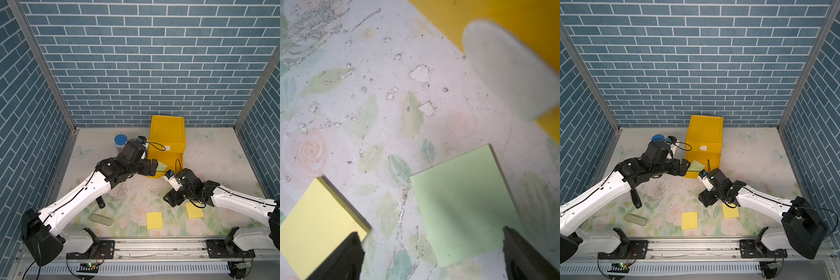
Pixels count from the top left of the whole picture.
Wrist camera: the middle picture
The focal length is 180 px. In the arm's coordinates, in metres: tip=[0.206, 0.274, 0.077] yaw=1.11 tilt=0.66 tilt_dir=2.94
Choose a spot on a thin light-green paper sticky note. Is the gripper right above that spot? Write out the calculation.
Thin light-green paper sticky note: at (465, 207)
Where the gripper would land: (448, 210)
Error right in the picture: about 0.015 m
Error up in the picture: about 0.003 m
Picture right, in the arm's axes = (cos(yaw), sin(yaw)) = (cos(1.11), sin(1.11)) = (0.445, 0.896)
Picture up, in the arm's axes = (-sin(yaw), cos(yaw)) = (-0.896, 0.445)
Move = error right * picture right + error up * picture up = 0.015 * (0.445, 0.896) + 0.003 * (-0.896, 0.445) = (0.004, 0.015) m
Goal = tip + move = (0.206, 0.274) + (0.004, 0.015) = (0.210, 0.289) m
Distance to move = sqrt(0.004^2 + 0.015^2) = 0.016 m
Lined up (within 0.02 m)? 0.016 < 0.02, so yes
